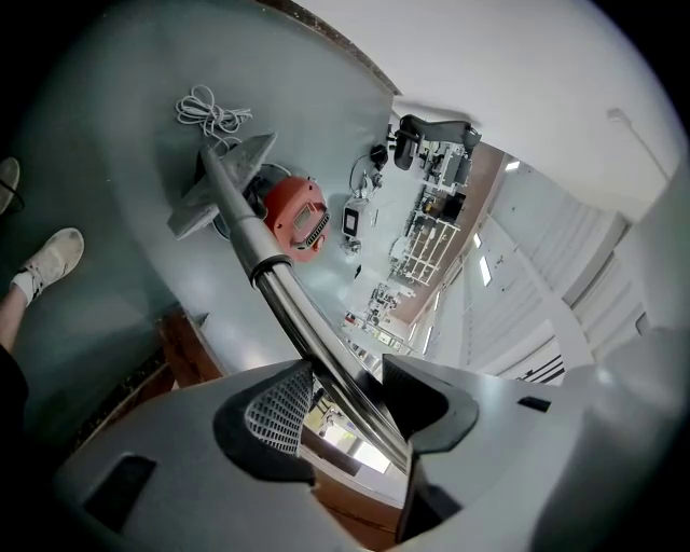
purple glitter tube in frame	no
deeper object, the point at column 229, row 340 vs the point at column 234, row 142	the point at column 229, row 340
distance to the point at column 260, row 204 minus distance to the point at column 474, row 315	-2.84 m
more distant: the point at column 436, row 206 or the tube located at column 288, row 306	the point at column 436, row 206
